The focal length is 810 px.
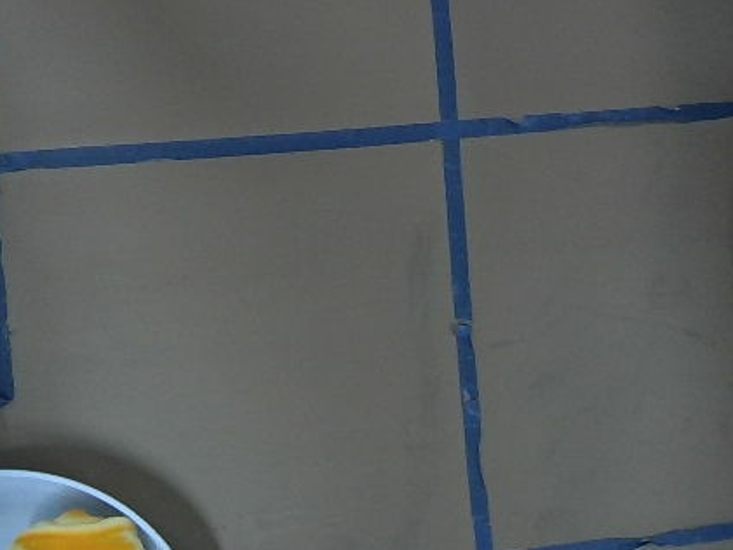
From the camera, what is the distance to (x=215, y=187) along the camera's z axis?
16.74 inches

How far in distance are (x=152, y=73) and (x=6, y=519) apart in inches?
9.52

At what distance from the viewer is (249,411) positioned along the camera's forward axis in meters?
0.427

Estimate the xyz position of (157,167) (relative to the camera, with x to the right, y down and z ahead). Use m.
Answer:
(-0.109, -0.056, 0.422)

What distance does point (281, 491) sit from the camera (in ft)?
1.408

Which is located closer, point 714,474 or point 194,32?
point 194,32

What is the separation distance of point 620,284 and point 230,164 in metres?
0.224

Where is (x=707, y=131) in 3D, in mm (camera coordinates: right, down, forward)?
(191, -81, 460)

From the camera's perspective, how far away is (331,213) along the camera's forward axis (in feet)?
1.420

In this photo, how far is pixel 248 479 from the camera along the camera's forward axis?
1.402 feet

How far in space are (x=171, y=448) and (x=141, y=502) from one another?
0.032 meters

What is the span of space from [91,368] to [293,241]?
0.407 feet

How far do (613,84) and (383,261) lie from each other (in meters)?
0.162

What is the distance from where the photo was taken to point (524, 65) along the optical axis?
0.447 m

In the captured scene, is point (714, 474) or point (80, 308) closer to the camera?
point (80, 308)

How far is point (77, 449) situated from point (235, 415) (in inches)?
3.28

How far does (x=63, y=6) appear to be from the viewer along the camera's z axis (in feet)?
1.364

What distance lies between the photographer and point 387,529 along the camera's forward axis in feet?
1.431

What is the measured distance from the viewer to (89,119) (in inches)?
16.43

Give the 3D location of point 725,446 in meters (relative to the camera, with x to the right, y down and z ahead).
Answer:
(0.203, 0.097, 0.461)
